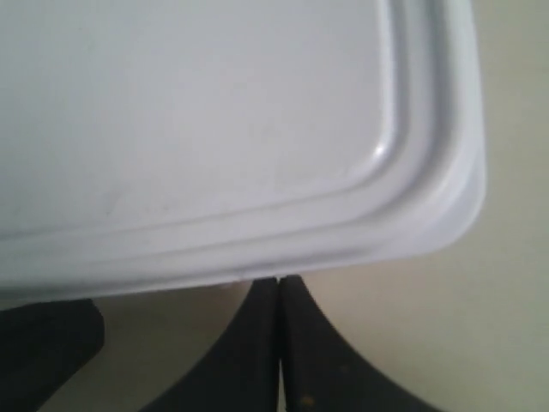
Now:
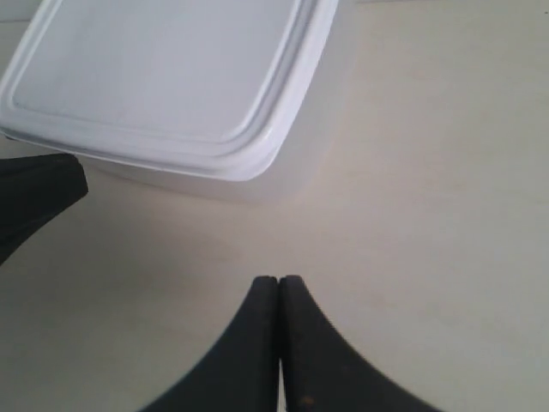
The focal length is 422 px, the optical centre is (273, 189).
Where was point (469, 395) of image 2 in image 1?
out of view
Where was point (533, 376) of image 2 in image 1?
out of view
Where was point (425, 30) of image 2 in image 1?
out of view
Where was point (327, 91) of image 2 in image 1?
out of view
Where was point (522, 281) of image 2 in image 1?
out of view
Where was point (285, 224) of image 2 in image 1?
out of view
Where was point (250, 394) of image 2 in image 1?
on the gripper
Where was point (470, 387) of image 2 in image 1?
out of view
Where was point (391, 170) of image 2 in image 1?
out of view
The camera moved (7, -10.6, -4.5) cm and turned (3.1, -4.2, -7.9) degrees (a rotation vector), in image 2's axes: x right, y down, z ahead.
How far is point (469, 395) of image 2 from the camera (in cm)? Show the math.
Match in image 1: out of view, so can't triangulate
Estimated depth ≈ 16.2 cm
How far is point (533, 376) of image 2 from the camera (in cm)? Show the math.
Match in image 1: out of view, so can't triangulate
Estimated depth ≈ 15.6 cm
